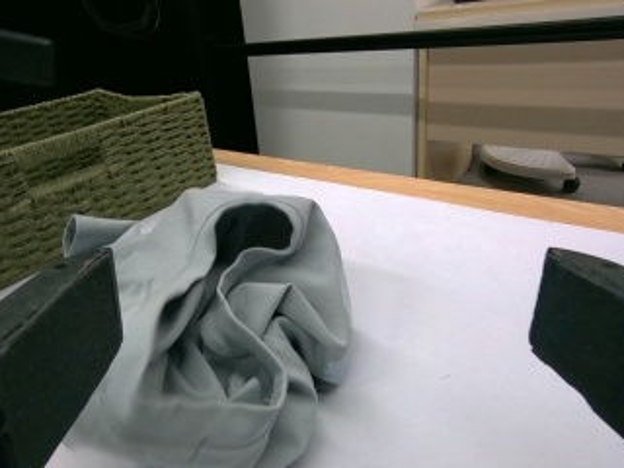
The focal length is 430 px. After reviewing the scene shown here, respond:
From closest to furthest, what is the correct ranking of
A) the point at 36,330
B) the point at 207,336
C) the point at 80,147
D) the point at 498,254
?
the point at 36,330 → the point at 207,336 → the point at 498,254 → the point at 80,147

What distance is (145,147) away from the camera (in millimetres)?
476

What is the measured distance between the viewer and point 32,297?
0.222 ft

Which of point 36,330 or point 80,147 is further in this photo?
point 80,147

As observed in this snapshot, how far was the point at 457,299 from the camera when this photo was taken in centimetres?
31.2

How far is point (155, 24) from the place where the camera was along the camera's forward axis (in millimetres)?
1456

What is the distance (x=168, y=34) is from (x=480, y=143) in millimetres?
1148

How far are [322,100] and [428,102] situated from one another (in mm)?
398

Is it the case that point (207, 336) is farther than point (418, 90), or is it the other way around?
point (418, 90)

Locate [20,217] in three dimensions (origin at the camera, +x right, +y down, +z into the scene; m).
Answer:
(-0.277, -0.016, 0.385)

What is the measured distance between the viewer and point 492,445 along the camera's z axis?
212mm

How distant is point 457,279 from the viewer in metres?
0.332

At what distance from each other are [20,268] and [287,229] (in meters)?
0.307

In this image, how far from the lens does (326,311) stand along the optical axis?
0.806ft

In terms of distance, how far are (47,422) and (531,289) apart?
0.318m

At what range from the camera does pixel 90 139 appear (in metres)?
0.423

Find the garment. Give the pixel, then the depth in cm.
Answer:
[233,322], 20.5 cm

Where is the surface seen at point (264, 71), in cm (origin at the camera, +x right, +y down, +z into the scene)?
(-19.4, -65.6, 169.5)
